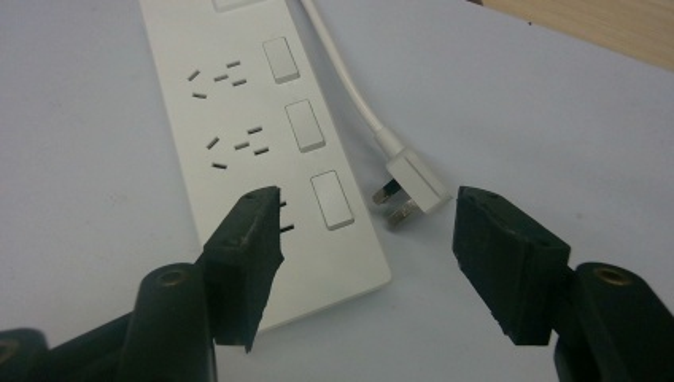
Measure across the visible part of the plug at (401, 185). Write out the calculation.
Real size ≈ 2.8 cm
Endpoints: (387, 168), (423, 212)
Size in pixels = √((423 - 387)² + (212 - 168)²) = 57 px
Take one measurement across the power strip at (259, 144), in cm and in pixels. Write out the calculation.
Real size ≈ 8.3 cm
Endpoints: (183, 173), (329, 118)
Size in pixels = √((329 - 183)² + (173 - 118)²) = 156 px
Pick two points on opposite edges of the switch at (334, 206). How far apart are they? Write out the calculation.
Real size ≈ 2.9 cm
Endpoints: (323, 173), (341, 226)
Size in pixels = √((341 - 323)² + (226 - 173)²) = 56 px
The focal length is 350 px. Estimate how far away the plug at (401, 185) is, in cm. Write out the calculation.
Depth = focal length × real size / size in pixels = 350 × 2.8 / 57 = 17.2 cm
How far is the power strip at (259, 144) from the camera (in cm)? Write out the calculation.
Depth = focal length × real size / size in pixels = 350 × 8.3 / 156 = 18.6 cm
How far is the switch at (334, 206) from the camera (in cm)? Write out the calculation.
Depth = focal length × real size / size in pixels = 350 × 2.9 / 56 = 18.1 cm
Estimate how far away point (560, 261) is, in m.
0.07
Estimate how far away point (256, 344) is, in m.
0.18
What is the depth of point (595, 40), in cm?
25.3
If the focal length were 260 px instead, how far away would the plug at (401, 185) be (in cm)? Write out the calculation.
Depth = focal length × real size / size in pixels = 260 × 2.8 / 57 = 12.8 cm
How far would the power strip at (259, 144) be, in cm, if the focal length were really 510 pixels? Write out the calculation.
Depth = focal length × real size / size in pixels = 510 × 8.3 / 156 = 27.1 cm
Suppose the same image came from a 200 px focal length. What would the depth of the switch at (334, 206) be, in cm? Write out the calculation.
Depth = focal length × real size / size in pixels = 200 × 2.9 / 56 = 10.4 cm
